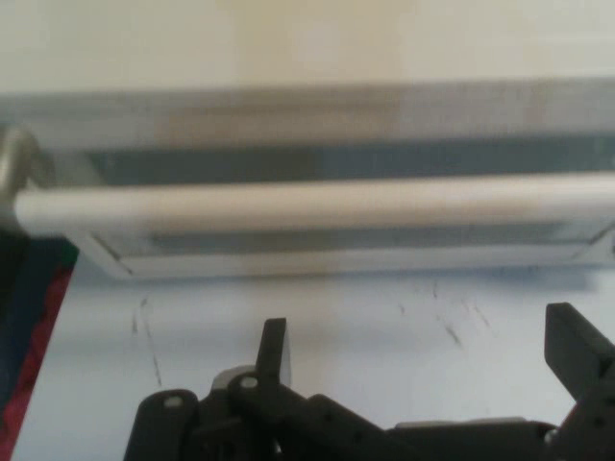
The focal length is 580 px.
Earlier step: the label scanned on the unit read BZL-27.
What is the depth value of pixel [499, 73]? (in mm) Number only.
275

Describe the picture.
A black gripper is in front of a white surface with dark scuff marks and a pale rounded bar running across it.

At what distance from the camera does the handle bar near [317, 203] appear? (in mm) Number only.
269

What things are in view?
A pale horizontal bar, a scuffed white panel, a black gripper and a bit of red material are in view.

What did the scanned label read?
The scanned label read BZL-27.

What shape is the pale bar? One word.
Cylindrical

